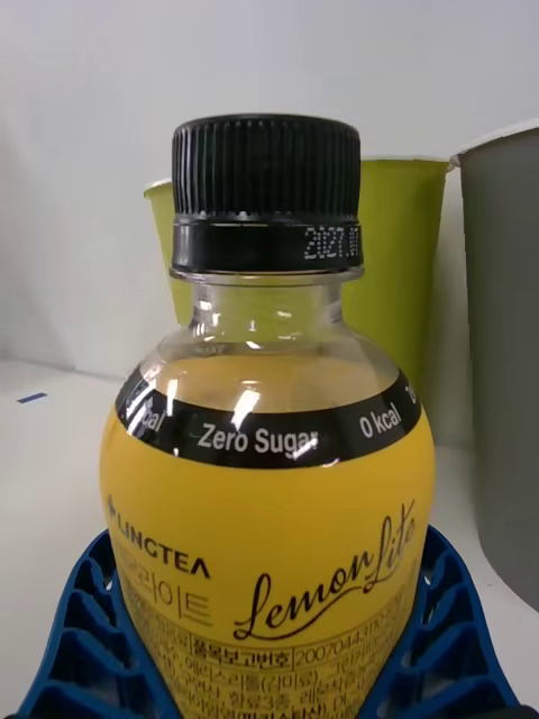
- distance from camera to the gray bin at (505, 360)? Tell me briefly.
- Depth: 20.3 cm.
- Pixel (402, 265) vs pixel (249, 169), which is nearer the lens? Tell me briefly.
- Pixel (249, 169) sits closer.
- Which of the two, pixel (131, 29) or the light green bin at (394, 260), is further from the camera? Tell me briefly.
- Pixel (131, 29) is farther.
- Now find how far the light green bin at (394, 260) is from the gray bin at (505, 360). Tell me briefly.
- I'd say 7.6 cm.
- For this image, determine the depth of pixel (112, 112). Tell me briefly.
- It's about 49.1 cm away.
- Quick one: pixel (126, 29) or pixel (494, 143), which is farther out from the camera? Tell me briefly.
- I'd go with pixel (126, 29).
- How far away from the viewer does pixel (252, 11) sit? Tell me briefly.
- Maybe 37.0 cm.
